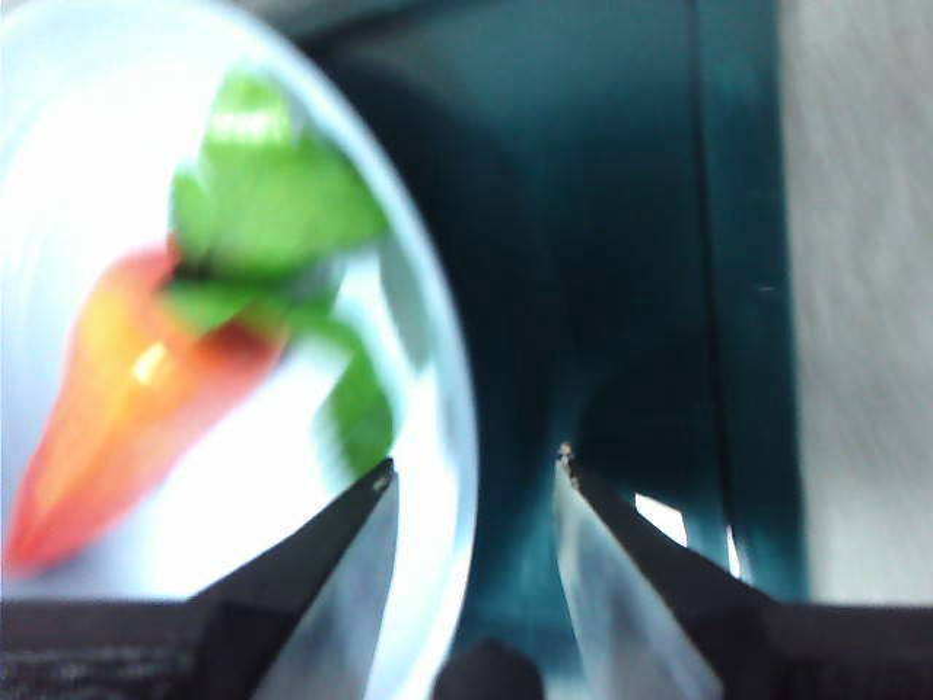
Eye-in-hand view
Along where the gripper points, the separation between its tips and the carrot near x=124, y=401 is 2.0 cm.
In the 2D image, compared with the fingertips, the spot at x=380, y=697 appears lower.
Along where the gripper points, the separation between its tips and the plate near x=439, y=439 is 2.5 cm.
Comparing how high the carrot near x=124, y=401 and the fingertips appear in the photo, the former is higher.
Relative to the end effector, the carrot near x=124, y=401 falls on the left.
